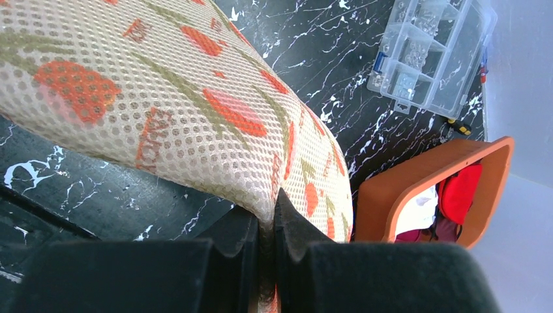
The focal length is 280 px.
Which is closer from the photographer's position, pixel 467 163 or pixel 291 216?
pixel 291 216

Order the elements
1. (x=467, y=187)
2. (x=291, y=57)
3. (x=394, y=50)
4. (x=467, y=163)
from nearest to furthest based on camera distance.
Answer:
(x=291, y=57) → (x=394, y=50) → (x=467, y=163) → (x=467, y=187)

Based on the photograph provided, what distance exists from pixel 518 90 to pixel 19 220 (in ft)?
2.877

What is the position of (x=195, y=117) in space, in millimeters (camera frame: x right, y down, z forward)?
(-26, -14, 97)

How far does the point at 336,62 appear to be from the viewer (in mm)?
397

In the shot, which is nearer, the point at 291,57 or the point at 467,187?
the point at 291,57

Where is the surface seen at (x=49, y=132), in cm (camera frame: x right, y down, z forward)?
(-6.6, -0.8, 8.3)

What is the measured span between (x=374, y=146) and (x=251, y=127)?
44.3cm

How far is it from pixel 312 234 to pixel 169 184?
0.283 meters

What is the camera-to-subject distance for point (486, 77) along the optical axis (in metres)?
0.632

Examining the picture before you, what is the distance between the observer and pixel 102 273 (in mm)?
31

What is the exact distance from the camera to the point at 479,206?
0.648 m

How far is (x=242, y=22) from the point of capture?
0.310m

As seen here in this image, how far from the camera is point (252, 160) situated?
10.4 cm

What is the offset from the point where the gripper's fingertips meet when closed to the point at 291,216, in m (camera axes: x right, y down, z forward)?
(0.009, 0.003, -0.049)

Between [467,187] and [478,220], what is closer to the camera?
[467,187]

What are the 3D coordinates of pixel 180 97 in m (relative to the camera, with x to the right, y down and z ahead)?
(-0.031, -0.021, 0.098)

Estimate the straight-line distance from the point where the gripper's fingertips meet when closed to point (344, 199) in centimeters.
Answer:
11.4

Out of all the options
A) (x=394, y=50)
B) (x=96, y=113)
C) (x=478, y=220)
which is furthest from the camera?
(x=478, y=220)

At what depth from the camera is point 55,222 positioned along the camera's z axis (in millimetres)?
289

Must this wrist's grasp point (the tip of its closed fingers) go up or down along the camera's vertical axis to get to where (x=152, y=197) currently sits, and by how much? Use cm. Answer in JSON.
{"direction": "down", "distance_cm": 2.8}

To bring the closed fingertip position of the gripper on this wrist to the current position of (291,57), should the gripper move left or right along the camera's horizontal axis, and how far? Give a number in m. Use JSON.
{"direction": "right", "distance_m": 0.028}

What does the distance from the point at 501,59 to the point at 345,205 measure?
596 millimetres

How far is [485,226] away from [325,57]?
59.8 centimetres

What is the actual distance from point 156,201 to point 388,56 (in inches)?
14.61

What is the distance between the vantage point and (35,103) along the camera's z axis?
7.8 cm

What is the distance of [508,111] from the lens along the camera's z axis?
660mm
